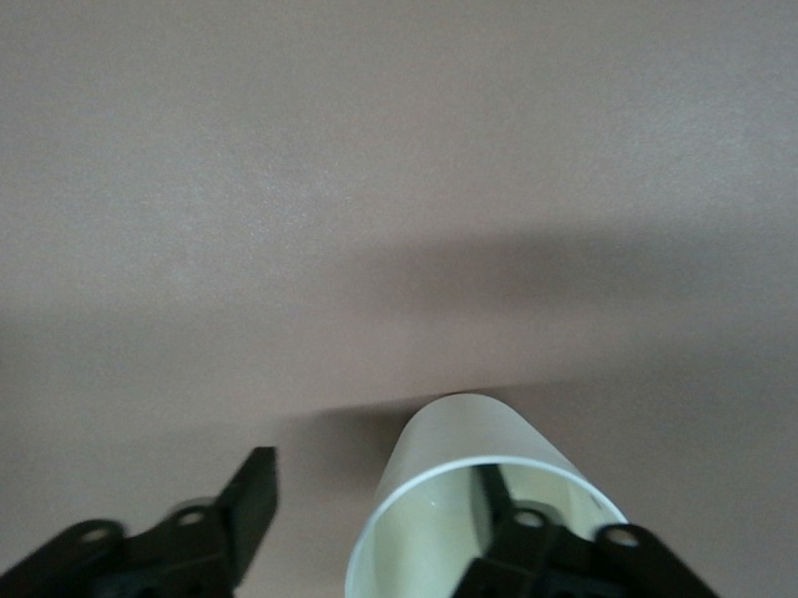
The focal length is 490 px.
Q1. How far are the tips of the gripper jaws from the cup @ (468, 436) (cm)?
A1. 4.4 centimetres.

